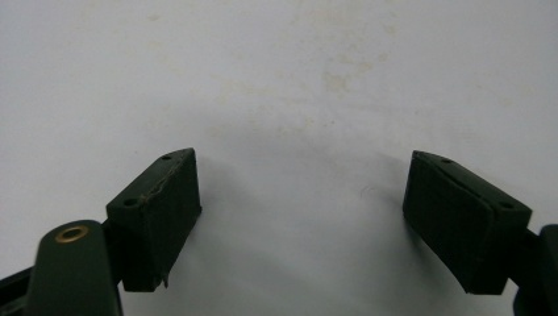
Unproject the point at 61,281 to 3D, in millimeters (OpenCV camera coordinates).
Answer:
(-35, 20, 46)

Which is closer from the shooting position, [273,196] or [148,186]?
[148,186]

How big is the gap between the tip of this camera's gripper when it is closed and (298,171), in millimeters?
17

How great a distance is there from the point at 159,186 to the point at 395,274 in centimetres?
9.5

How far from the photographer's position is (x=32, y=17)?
0.495 feet

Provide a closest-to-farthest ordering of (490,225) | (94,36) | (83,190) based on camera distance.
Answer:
(490,225)
(83,190)
(94,36)

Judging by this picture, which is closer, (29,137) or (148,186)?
(148,186)

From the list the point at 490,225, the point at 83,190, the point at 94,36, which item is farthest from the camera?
the point at 94,36

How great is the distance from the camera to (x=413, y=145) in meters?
0.14

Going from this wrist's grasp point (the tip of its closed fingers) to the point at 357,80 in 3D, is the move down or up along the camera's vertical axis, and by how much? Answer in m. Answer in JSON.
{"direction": "up", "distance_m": 0.046}

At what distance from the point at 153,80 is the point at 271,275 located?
108mm

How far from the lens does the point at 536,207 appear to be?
0.13 meters

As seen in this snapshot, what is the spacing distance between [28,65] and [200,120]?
0.09 m

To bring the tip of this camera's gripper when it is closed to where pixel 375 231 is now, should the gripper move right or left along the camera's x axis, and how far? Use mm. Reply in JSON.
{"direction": "right", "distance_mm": 32}

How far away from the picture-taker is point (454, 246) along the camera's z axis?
0.08 metres

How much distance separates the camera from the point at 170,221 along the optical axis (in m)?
0.07

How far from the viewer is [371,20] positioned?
0.16 meters

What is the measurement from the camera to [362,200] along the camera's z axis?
12.5 centimetres

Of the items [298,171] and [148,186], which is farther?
[298,171]

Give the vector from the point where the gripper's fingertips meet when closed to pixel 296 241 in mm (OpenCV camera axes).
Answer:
(-1, 28, 4)

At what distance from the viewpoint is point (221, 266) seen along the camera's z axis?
0.365ft

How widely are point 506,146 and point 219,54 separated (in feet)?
0.49

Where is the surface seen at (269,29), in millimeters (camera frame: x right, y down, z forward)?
(-5, -70, 155)

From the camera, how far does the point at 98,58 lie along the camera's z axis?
14.4 centimetres

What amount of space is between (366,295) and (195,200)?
0.07m

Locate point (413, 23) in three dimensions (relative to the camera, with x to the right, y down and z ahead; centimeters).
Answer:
(7.7, -7.6, 16.1)

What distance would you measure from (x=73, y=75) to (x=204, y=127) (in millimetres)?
72
